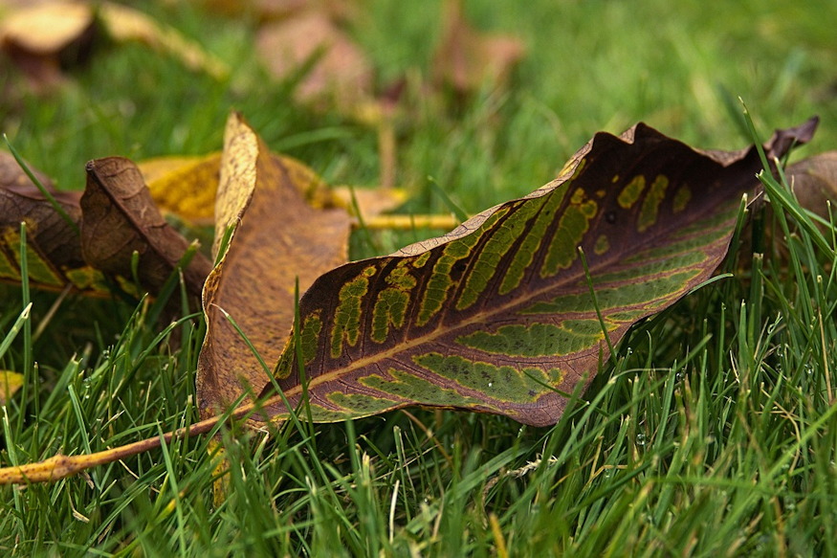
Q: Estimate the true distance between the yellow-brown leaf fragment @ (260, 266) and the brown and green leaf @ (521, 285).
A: About 0.056 m.
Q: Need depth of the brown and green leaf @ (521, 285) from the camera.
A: About 0.271 m.
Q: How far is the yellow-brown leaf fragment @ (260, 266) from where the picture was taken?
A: About 0.288 m.
